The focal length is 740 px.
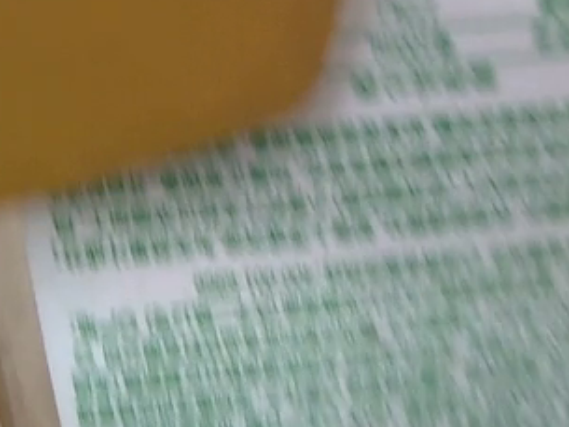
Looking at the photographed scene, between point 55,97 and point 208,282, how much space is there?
29 millimetres

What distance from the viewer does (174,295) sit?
75 millimetres

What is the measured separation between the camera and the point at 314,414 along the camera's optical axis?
79mm

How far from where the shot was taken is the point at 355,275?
73 millimetres

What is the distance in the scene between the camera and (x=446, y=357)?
0.251 ft

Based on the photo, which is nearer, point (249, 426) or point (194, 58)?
point (194, 58)

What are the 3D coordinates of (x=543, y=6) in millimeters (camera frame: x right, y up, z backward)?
(24, 19, -64)

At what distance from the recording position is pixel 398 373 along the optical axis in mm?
77

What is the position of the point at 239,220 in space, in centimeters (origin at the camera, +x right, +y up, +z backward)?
(-0.4, -0.1, -7.2)

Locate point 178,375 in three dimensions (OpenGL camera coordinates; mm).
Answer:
(-10, -16, -78)

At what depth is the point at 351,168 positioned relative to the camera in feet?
0.229

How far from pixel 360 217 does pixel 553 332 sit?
2.4 cm

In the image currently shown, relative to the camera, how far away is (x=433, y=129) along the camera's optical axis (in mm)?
68

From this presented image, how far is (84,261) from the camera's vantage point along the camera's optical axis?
0.240ft

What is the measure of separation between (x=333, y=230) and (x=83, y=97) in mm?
29

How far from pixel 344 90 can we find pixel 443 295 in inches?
0.91

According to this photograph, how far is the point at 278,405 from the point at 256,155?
0.087ft

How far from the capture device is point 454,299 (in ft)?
0.243

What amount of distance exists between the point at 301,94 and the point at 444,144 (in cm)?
1.5
